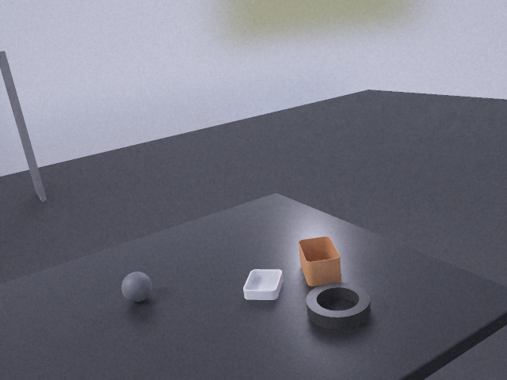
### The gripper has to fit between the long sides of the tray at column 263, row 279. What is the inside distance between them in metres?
0.061 m

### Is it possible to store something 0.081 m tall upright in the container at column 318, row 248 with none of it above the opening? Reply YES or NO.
NO

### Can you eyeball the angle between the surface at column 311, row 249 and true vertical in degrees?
0°

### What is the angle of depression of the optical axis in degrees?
19°

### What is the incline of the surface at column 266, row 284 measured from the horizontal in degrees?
0°

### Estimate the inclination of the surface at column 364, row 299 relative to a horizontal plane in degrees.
0°

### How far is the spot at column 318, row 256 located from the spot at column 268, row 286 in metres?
0.148 m

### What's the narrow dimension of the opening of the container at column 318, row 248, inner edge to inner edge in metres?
0.066 m

